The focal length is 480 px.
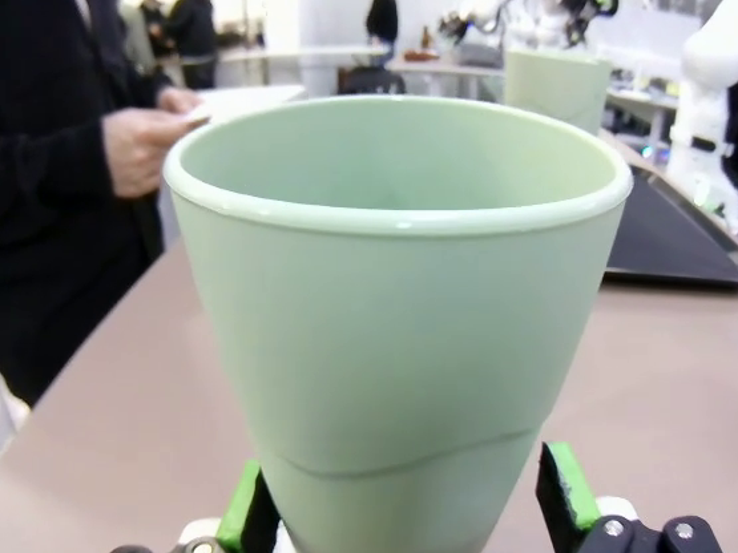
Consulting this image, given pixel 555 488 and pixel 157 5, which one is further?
pixel 157 5

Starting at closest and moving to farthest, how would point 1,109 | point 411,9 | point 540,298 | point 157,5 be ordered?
1. point 540,298
2. point 1,109
3. point 157,5
4. point 411,9

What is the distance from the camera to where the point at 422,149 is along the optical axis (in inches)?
4.95

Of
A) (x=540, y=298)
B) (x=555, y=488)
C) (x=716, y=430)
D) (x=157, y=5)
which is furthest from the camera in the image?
(x=157, y=5)

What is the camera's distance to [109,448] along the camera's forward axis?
214 mm

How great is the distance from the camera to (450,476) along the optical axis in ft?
0.258

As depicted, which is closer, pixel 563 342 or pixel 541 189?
pixel 563 342

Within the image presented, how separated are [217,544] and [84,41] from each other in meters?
0.551

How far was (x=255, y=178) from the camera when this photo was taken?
0.100 metres

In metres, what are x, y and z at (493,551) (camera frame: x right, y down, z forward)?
(0.051, 0.111, 0.170)

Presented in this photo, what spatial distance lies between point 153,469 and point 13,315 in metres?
0.354

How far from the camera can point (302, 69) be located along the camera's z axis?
346.6cm

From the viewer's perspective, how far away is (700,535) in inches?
2.93

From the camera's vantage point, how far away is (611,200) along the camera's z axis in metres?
0.061

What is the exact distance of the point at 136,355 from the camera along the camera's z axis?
281mm

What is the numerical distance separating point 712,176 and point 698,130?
100 millimetres

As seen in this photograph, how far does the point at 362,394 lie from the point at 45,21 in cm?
53.5

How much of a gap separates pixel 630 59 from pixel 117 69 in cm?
233.8

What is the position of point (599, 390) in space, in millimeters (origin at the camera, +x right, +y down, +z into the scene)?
(131, 64, 249)

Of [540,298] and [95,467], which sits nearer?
[540,298]

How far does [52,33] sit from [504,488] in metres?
0.550

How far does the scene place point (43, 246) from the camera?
417 mm

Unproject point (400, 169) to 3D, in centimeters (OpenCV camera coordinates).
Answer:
(0.9, -2.9, 12.8)
